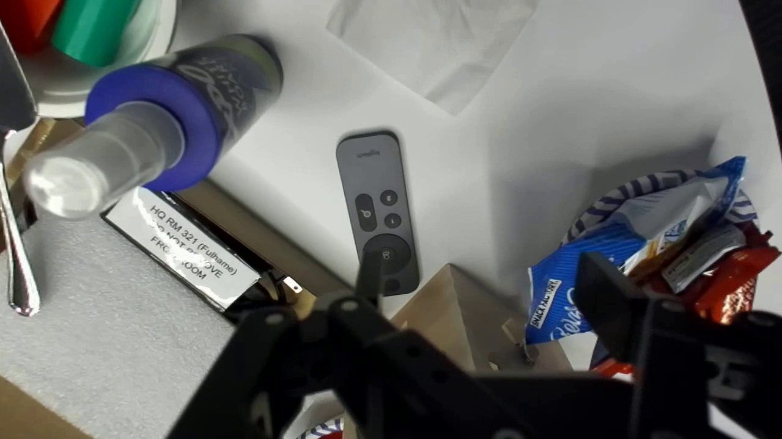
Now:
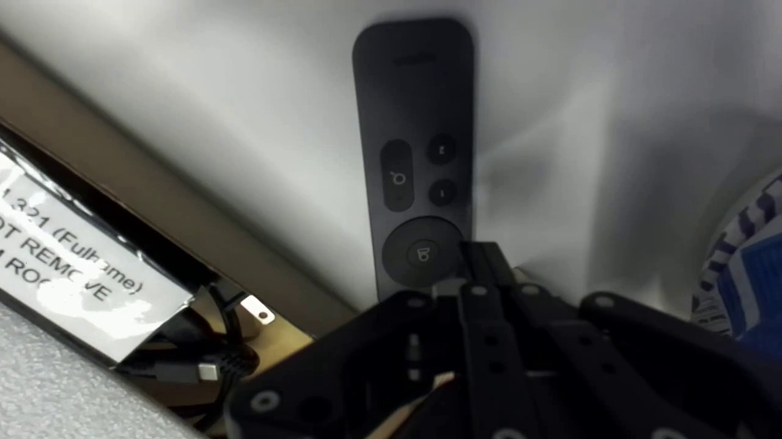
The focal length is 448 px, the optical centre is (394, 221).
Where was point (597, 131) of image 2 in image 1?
[483, 183]
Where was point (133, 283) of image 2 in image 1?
[232, 269]
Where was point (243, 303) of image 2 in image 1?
[285, 281]
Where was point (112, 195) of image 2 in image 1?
[223, 229]
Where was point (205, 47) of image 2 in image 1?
[264, 153]
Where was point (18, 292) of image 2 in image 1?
[182, 273]
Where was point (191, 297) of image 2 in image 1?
[259, 276]
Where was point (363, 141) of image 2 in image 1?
[345, 194]
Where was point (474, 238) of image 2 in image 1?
[416, 246]
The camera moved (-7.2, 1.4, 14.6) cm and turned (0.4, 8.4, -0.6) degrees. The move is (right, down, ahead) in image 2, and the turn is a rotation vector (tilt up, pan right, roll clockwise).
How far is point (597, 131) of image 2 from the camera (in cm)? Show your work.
Match in image 1: (483, 183)
Lens distortion: small
Without the rotation = (483, 183) rotated by (-0.4, -8.4, 0.6) degrees = (417, 187)
Shift in x = 417 − 597 = -180 px
Pixels from centre = 417 − 394 = 23 px
Depth = (focal length × move right − pixels from centre × move ahead) ÷ shift = (448 × (-7.2) − 23 × 14.6) ÷ (-180) = (-3225.6 − 335.8) ÷ (-180) = -3561.4 ÷ (-180) = 19.8 cm
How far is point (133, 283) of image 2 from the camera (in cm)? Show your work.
Match in image 1: (232, 269)
Lens distortion: small
Without the rotation = (232, 269) rotated by (-0.4, -8.4, 0.6) degrees = (152, 273)
Shift in x = 152 − 133 = 19 px
Pixels from centre = 152 − 394 = -242 px
Depth = (focal length × move right − pixels from centre × move ahead) ÷ shift = (448 × (-7.2) − (-242) × 14.6) ÷ 19 = (-3225.6 − (-3533.2)) ÷ 19 = 307.6 ÷ 19 = 16.2 cm
